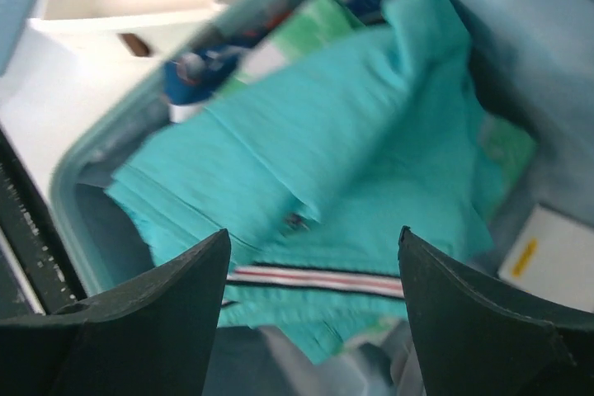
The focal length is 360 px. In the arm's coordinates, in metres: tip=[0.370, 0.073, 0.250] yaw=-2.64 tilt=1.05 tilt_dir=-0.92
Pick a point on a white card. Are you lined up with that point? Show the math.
White card: at (563, 252)
Where the gripper would land if lowered vertically: (350, 242)
Gap right in the image ≈ 0.173 m
Gap up in the image ≈ -0.008 m
Image right, in the arm's axes = (cos(yaw), sin(yaw)) = (cos(-2.64), sin(-2.64)) = (-0.877, -0.481)
Image up, in the arm's axes = (-sin(yaw), cos(yaw)) = (0.481, -0.877)
Move = gap right · image right + gap up · image up = 0.173 · (-0.877, -0.481) + (-0.008) · (0.481, -0.877) = (-0.156, -0.076) m
Goal = tip + move = (0.370, 0.073) + (-0.156, -0.076) = (0.214, -0.003) m
Length of the move = √((-0.156)² + (-0.076)²) = 0.174 m
Lined up (within 0.02 m)? 0.174 ≥ 0.02, so no
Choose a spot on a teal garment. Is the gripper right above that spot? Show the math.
Teal garment: at (336, 148)
Where the gripper would land if lowered vertically: (350, 242)
Gap right in the image ≈ 0.000 m
Gap up in the image ≈ 0.052 m
Image right, in the arm's axes = (cos(yaw), sin(yaw)) = (cos(-2.64), sin(-2.64)) = (-0.877, -0.481)
Image up, in the arm's axes = (-sin(yaw), cos(yaw)) = (0.481, -0.877)
Move = gap right · image right + gap up · image up = 0.000 · (-0.877, -0.481) + 0.052 · (0.481, -0.877) = (0.025, -0.046) m
Goal = tip + move = (0.370, 0.073) + (0.025, -0.046) = (0.395, 0.027) m
Length of the move = √(0.025² + (-0.046)²) = 0.052 m
Lined up (within 0.02 m)? 0.052 ≥ 0.02, so no
